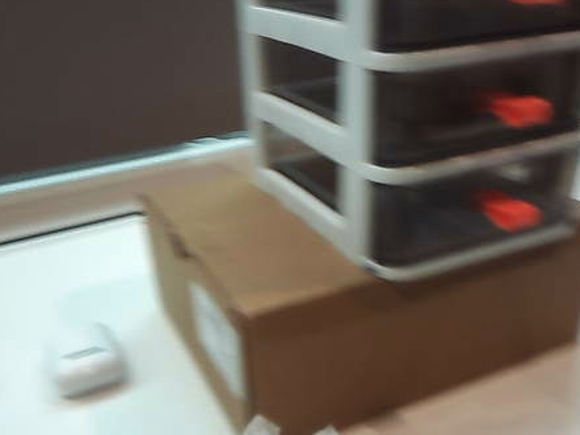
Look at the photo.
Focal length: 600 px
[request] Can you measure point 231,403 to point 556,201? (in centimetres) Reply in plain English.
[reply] Around 20.8 cm.
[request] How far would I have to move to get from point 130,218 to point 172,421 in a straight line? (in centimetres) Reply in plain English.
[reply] The distance is about 29.5 cm.
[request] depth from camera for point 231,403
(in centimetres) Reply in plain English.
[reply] The camera is 31.5 cm from point 231,403.
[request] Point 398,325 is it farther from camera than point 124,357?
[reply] no
